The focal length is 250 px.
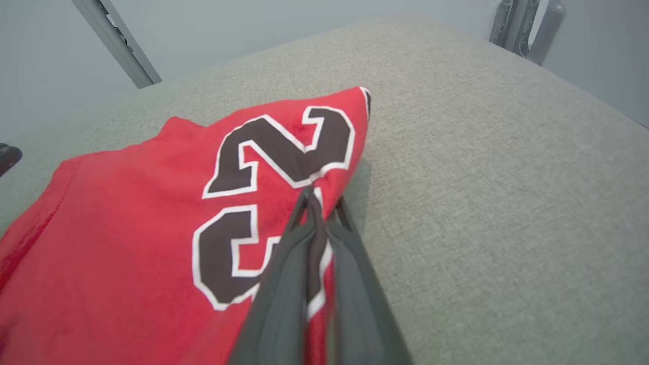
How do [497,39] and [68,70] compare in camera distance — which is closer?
[68,70]

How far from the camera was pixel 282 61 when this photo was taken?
0.276 m

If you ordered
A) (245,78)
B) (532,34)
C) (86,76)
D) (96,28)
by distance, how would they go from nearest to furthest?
(245,78) < (96,28) < (86,76) < (532,34)

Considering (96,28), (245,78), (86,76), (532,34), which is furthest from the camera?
(532,34)

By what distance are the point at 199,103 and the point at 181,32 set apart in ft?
1.488

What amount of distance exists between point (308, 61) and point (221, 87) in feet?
0.311

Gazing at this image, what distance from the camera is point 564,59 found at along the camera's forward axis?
609 mm

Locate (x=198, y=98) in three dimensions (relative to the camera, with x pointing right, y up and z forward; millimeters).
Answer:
(-126, 83, 252)

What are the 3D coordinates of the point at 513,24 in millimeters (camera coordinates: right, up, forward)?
(583, 472, 723)

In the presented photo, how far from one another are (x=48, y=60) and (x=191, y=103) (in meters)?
0.572

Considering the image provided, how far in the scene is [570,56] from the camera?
0.590 meters

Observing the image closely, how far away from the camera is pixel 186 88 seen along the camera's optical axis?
10.71 inches

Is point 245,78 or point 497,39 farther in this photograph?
point 497,39

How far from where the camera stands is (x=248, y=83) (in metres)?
0.254

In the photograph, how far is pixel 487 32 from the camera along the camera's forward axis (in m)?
0.743

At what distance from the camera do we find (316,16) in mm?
605

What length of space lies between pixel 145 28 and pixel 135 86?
0.145m

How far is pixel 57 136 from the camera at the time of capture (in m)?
0.258

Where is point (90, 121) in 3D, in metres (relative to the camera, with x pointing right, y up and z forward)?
(-0.254, 0.063, 0.264)

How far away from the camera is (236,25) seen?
0.576m

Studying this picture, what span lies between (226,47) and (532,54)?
85.0 cm

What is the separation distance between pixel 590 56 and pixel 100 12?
43.15 inches

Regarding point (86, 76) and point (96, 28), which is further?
point (86, 76)
